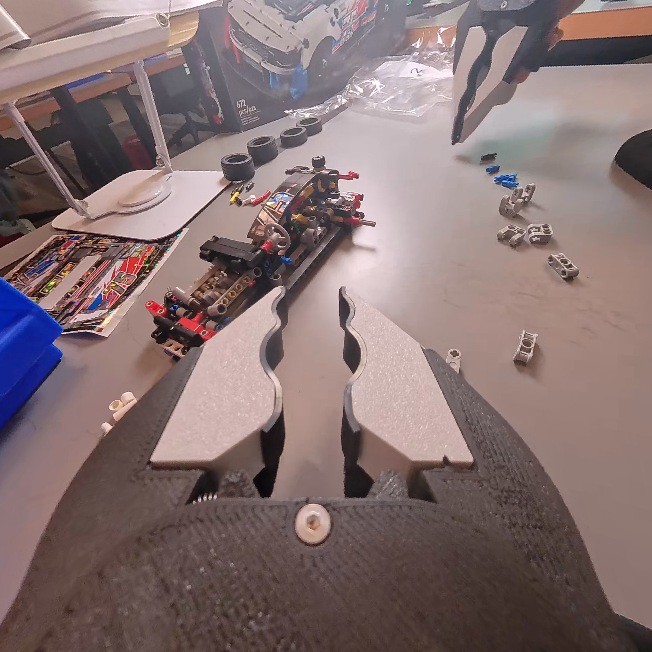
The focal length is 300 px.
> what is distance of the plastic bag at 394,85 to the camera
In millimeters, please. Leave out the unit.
522
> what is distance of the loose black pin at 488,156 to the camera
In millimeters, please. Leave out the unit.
350
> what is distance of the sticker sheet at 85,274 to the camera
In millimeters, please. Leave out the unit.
312
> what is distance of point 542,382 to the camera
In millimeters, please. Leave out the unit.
181
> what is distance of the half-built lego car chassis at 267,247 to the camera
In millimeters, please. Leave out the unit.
218
